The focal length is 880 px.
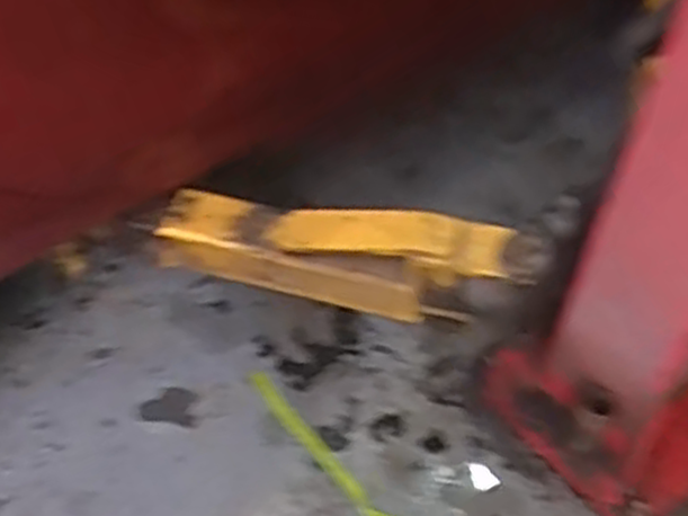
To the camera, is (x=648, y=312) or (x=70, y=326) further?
(x=70, y=326)

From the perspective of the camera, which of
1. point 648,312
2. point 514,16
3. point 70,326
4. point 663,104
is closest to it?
point 663,104

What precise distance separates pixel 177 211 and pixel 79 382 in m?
0.335

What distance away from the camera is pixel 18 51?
3.811 feet

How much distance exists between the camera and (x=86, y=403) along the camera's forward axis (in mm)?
1462

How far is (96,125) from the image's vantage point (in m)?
1.263

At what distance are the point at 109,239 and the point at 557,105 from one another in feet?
3.162

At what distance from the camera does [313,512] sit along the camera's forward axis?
4.458 feet

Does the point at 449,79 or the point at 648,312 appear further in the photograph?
the point at 449,79

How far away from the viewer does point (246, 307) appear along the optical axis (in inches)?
61.84

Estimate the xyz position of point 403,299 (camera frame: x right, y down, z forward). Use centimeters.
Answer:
(9.2, 6.3, 136.2)

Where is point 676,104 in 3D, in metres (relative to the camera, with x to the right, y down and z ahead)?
(0.362, -0.168, 0.958)

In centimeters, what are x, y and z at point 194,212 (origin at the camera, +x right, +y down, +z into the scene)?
(-24.0, -7.3, 142.3)

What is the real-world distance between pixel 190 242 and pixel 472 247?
1.462 ft

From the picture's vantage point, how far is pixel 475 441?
4.717ft

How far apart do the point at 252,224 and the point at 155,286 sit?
12.20 inches

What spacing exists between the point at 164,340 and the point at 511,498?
63.8cm

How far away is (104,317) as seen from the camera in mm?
1554

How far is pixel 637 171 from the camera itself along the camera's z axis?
3.465 feet

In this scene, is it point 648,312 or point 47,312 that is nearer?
point 648,312

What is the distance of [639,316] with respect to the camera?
3.780 ft

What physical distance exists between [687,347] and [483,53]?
0.788m

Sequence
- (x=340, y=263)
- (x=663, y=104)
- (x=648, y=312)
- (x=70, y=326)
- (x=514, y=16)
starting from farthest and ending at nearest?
(x=514, y=16) > (x=70, y=326) > (x=340, y=263) > (x=648, y=312) > (x=663, y=104)
